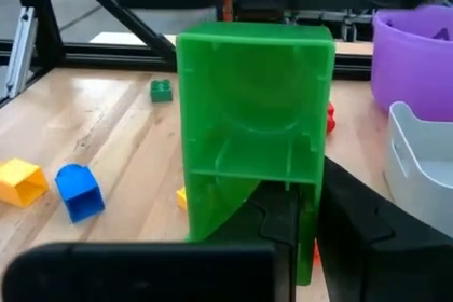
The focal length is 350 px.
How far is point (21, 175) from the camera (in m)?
0.343
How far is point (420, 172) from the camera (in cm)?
28.9
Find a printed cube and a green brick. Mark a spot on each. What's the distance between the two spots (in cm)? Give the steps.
Printed cube: pixel (15, 182), depth ≈ 33.5 cm
Green brick: pixel (256, 68), depth ≈ 8.4 cm
Gap in the image plane ≈ 25.5 cm
Depth gap = 33.5 − 8.4 = 25.1 cm
Straight-line distance = √(gap in the image plane² + depth gap²) = √(25.5² + 25.1²) = 35.8 cm
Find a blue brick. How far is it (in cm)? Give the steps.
Pixel: (76, 181)
Edges: (69, 165), (90, 216)
Span in the image = √((90 − 69)² + (216 − 165)²) = 55 px
True span ≈ 5.7 cm
Distance from the camera = focal length × true span / span in the image = 350 × 5.7 / 55 = 36.3 cm
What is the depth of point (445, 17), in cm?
52.2
